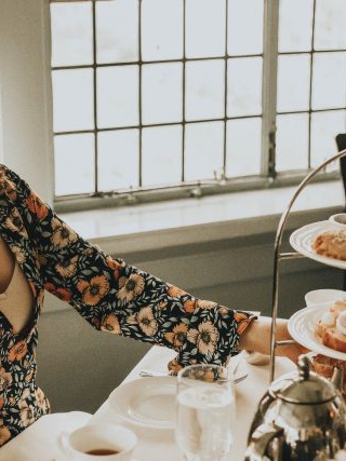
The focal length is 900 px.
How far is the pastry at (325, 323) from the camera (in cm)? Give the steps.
Endpoints: (333, 312), (318, 337)
Actual size: about 4.5 cm
Apparent size = sqrt((333 - 318)^2 + (337 - 312)^2) = 29 px
Distance from the camera = focal length * actual size / apparent size = 900 * 4.5 / 29 = 139.7 cm
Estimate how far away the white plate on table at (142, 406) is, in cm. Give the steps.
Endpoints: (107, 402), (175, 402)
Actual size: about 12.3 cm
Apparent size = 175 - 107 = 68 px
Distance from the camera = focal length * actual size / apparent size = 900 * 12.3 / 68 = 162.8 cm
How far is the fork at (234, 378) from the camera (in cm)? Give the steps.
Endpoints: (139, 374), (246, 378)
Actual size: about 20.9 cm
Apparent size = sqrt((246 - 139)^2 + (378 - 374)^2) = 107 px
Distance from the camera = focal length * actual size / apparent size = 900 * 20.9 / 107 = 175.8 cm
